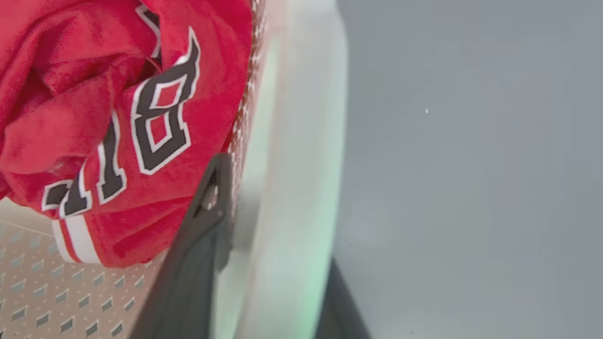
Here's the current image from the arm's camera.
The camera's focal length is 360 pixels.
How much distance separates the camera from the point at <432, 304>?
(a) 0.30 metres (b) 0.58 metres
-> a
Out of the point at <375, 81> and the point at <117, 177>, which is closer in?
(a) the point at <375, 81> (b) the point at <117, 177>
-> b
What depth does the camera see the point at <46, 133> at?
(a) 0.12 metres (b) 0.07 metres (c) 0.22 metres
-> a
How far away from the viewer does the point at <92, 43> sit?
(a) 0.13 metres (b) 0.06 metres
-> a
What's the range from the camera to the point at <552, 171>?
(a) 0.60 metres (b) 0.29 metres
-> b
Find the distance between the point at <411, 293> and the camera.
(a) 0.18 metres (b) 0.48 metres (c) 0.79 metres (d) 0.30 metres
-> d
